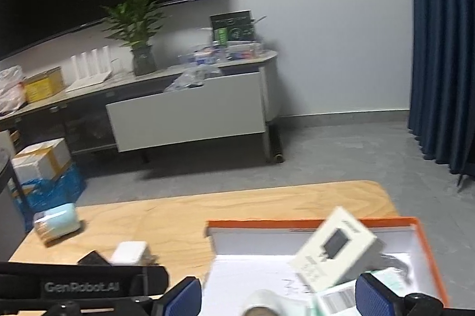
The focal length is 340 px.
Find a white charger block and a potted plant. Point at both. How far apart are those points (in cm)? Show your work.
White charger block: pixel (342, 249), depth ≈ 29.4 cm
Potted plant: pixel (133, 21), depth ≈ 113.7 cm
Gap in the image plane ≈ 101.6 cm
Depth gap = 113.7 - 29.4 = 84.3 cm
Straight-line distance = sqrt(gap in the image plane^2 + depth gap^2) = sqrt(101.6^2 + 84.3^2) = 132.0 cm
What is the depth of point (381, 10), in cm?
135.0
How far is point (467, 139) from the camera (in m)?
1.040
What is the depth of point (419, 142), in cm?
148.8
